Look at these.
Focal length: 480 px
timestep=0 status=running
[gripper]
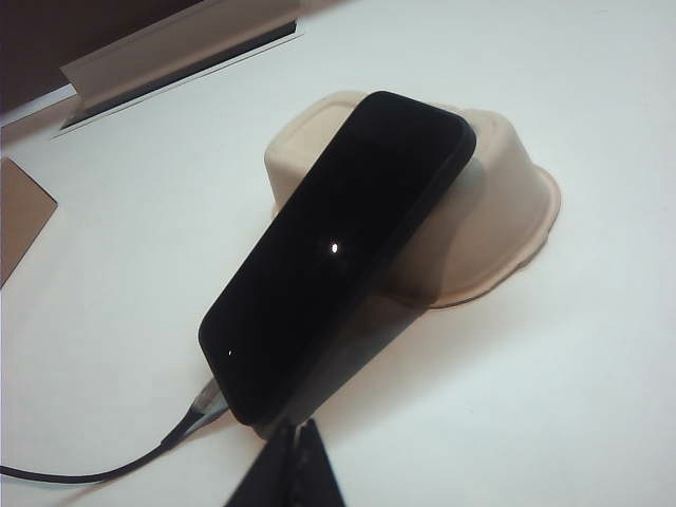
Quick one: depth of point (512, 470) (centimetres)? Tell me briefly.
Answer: Around 17.6 centimeters.
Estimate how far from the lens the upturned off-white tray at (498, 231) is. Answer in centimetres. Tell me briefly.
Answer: 22.7 centimeters.
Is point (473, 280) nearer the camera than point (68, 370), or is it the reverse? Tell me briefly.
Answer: Point (473, 280), I think.
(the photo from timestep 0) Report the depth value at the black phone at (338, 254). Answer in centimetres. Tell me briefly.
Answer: Close to 21.3 centimeters.
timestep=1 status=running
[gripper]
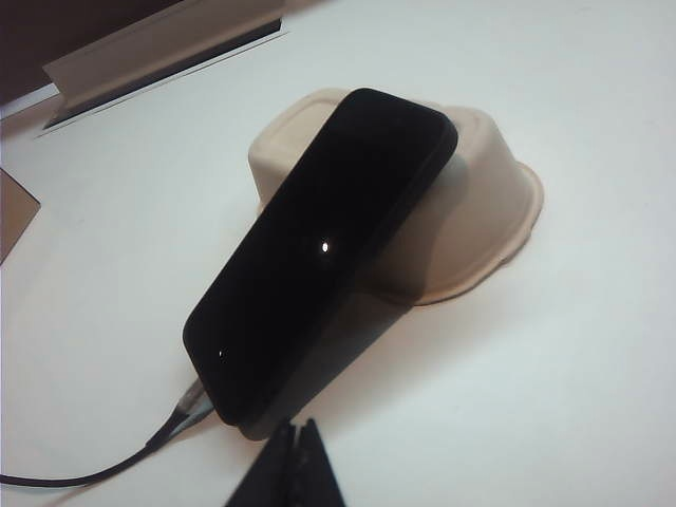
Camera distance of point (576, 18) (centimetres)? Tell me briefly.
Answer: Somewhere near 35.9 centimeters.
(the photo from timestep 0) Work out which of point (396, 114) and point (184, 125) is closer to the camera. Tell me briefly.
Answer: Point (396, 114).
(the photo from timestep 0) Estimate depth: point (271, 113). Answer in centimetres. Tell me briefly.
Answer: Roughly 45.8 centimeters.
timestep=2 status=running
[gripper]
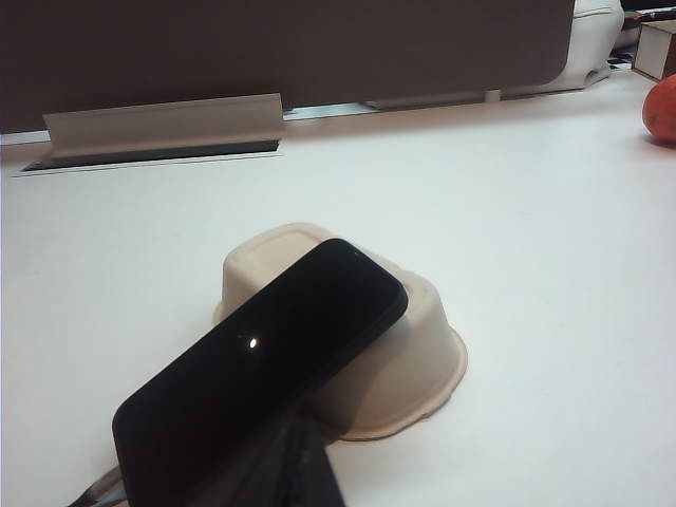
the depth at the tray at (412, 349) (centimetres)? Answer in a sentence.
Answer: The camera is 26.0 centimeters from the tray at (412, 349).
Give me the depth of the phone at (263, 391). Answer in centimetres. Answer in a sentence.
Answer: The phone at (263, 391) sits about 23.2 centimeters away.
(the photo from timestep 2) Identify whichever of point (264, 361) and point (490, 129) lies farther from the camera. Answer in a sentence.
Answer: The farther one is point (490, 129).
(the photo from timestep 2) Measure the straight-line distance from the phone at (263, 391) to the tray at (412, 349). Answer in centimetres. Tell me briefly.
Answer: About 8.2 centimeters apart.
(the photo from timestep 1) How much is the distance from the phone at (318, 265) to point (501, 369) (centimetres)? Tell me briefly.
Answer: Around 8.8 centimeters, point to point.
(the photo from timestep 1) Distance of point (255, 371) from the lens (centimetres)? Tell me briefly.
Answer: Maybe 20.8 centimeters.
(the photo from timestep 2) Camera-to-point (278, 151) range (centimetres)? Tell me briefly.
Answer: 65.4 centimeters, roughly.
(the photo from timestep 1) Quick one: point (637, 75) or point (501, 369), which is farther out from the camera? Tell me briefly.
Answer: Probably point (637, 75).
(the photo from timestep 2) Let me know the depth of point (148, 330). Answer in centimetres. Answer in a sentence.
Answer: It's roughly 35.4 centimeters from the lens.
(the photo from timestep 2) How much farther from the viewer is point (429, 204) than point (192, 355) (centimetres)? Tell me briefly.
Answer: Roughly 21.3 centimeters farther from the camera.
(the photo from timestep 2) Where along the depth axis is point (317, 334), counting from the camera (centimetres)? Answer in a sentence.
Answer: It's roughly 24.3 centimeters from the lens.
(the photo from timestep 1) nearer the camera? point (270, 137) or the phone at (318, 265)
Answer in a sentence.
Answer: The phone at (318, 265) sits closer.
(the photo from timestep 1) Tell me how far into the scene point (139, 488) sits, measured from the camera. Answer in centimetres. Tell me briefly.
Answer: Depth: 22.5 centimeters.
